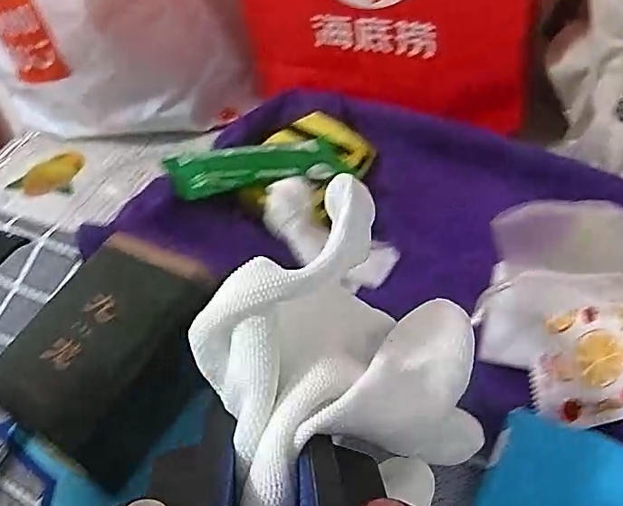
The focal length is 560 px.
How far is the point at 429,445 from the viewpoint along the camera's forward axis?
12.6 centimetres

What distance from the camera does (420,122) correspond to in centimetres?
40.7

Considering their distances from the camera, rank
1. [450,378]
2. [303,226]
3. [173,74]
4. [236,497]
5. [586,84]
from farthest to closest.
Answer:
[173,74] → [586,84] → [303,226] → [450,378] → [236,497]

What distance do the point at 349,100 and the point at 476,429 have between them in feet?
1.110

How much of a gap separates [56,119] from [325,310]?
0.458m

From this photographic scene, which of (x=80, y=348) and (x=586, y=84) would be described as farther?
(x=586, y=84)

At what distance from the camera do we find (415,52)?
0.388m

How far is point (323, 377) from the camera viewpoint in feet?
0.383

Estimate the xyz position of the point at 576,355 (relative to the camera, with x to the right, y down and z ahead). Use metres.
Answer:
(0.131, 0.049, 0.250)

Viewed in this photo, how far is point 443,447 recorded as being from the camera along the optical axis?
0.423 ft

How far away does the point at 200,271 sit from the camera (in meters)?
0.282

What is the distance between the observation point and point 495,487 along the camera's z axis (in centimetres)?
19.3

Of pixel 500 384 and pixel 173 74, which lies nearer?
pixel 500 384

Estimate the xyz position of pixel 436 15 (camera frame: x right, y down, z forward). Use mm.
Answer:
(90, -166, 361)

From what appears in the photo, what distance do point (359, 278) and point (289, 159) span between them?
99mm

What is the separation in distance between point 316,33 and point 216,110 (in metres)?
0.121

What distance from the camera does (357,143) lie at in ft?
1.335

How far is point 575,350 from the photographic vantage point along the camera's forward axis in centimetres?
25.0

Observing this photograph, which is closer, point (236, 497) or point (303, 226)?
point (236, 497)

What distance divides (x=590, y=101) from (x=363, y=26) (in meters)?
0.178

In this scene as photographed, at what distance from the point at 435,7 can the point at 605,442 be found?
0.973ft

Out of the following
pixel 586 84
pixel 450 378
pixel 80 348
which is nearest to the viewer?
pixel 450 378

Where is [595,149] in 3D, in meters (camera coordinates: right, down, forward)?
(0.206, -0.074, 0.361)
